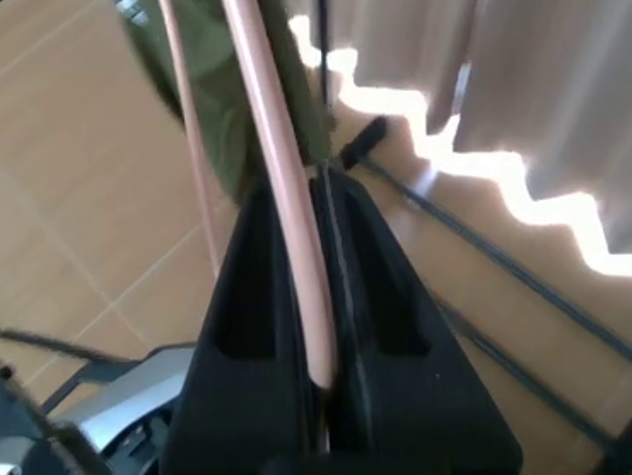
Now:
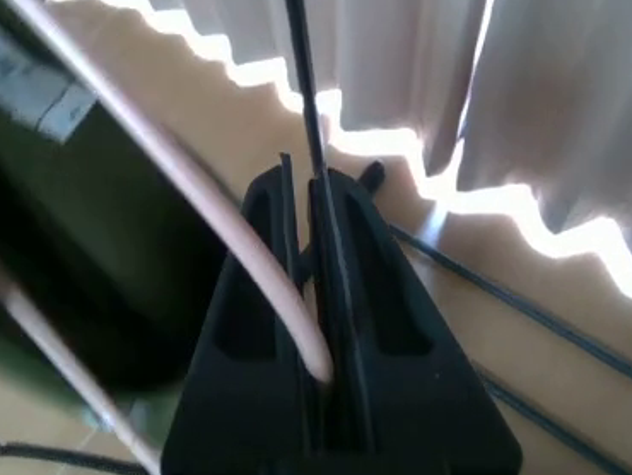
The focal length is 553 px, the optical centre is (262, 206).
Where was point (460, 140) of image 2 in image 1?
[456, 108]
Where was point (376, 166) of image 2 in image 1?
[380, 121]
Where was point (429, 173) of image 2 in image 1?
[428, 132]
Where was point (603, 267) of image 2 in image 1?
[574, 239]
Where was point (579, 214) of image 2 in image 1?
[559, 186]
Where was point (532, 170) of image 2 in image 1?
[519, 141]
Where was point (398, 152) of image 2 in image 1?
[401, 113]
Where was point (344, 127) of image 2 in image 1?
[356, 82]
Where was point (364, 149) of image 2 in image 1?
[370, 106]
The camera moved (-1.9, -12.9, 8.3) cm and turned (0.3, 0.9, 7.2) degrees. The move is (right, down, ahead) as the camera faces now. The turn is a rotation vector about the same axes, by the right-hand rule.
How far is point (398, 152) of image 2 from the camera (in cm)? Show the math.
In image 1: (401, 113)
Lens distortion: small
Without the rotation = (401, 113) rotated by (-0.3, -0.9, -7.2) degrees = (379, 100)
Shift in y = 100 - 152 = -52 px
Pixels from centre = 100 - 206 = -106 px
Depth = (focal length * move down - pixels from centre * move ahead) / shift = (553 * (-12.9) - (-106) * 8.3) / (-52) = (-7133.7 - (-879.8)) / (-52) = -6253.9 / (-52) = 120.3 cm
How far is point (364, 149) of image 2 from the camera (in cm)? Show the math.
In image 1: (370, 106)
Lens distortion: small
Without the rotation = (370, 106) rotated by (-0.3, -0.9, -7.2) degrees = (348, 97)
Shift in y = 97 - 149 = -52 px
Pixels from centre = 97 - 206 = -109 px
Depth = (focal length * move down - pixels from centre * move ahead) / shift = (553 * (-12.9) - (-109) * 8.3) / (-52) = (-7133.7 - (-904.7)) / (-52) = -6229 / (-52) = 119.8 cm
